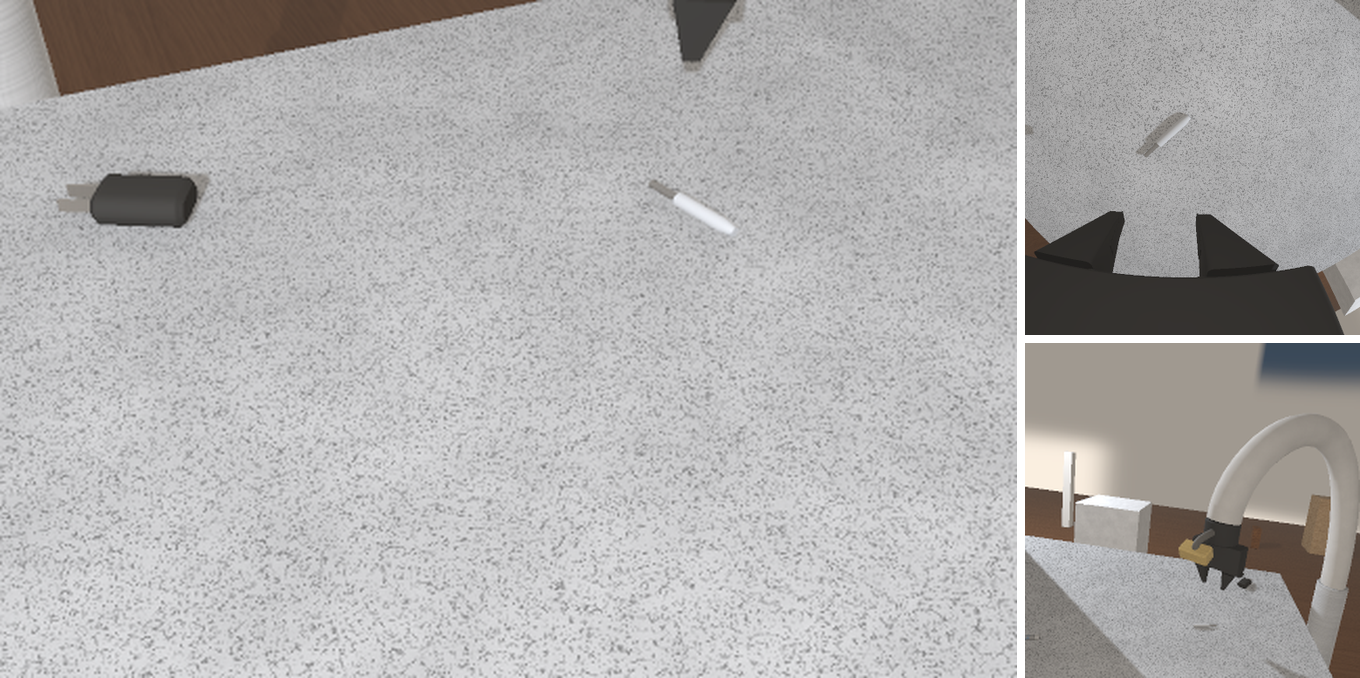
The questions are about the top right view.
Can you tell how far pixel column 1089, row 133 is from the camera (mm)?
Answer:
174
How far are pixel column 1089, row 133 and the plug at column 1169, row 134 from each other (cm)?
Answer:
7.6
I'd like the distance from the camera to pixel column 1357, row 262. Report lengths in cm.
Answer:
97.5
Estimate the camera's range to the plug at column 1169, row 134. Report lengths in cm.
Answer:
17.3
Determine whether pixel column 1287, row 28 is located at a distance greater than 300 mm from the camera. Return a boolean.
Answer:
False
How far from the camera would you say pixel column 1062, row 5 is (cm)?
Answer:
11.4
